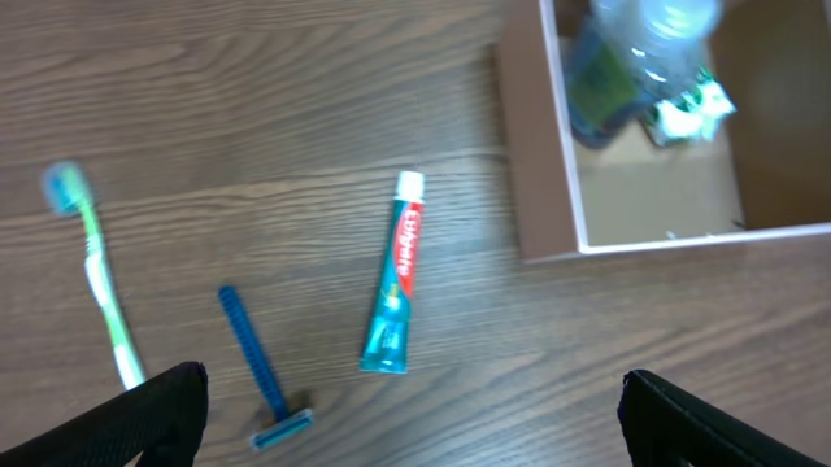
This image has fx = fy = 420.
> If the image gets a direction arrow showing which way the gripper must move to reach the bottle @ <636, 59>, does it point left or right?
right
> If the robot collected items in top-down order as shown in the photo, which of the green toothbrush @ <68, 192> or the toothpaste tube @ <384, 350> would be collected earlier?
the green toothbrush
> To increase the gap between the toothpaste tube @ <384, 350> and the bottle @ <636, 59> by moving only the toothpaste tube @ <384, 350>, do I sweep it left or right in the image?
left
> After turning the image 90 degrees clockwise, is the toothpaste tube @ <384, 350> above or below the green toothbrush @ <68, 192>?
below
> Sorting the toothpaste tube @ <384, 350> and the bottle @ <636, 59> by pixel row counted from the top, smallest first, which ends up first in the list: the toothpaste tube @ <384, 350> or the bottle @ <636, 59>?
the bottle
> To nudge the green toothbrush @ <68, 192> with the gripper, which way should the gripper head, right or left, from the camera's view?
left
